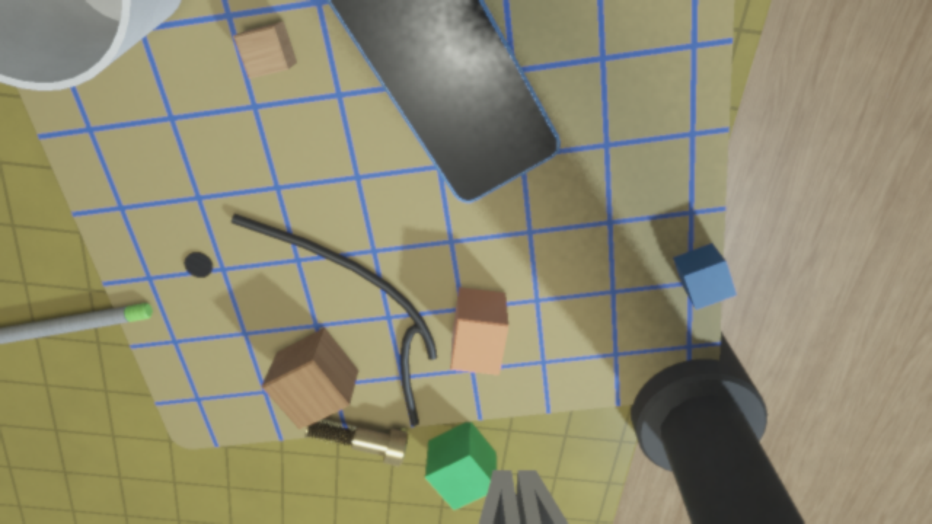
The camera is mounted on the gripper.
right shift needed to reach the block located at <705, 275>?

yes

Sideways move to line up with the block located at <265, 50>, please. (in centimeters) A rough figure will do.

10 left

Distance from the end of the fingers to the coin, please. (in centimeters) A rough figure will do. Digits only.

36

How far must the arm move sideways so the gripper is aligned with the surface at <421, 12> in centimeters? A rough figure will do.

2 left

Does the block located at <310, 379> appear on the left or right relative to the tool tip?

left

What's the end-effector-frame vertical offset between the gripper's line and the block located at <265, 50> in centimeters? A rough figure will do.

3 up

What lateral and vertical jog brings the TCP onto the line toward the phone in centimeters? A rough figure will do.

0 left, 1 up

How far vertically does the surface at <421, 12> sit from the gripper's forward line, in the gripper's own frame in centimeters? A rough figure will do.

5 up

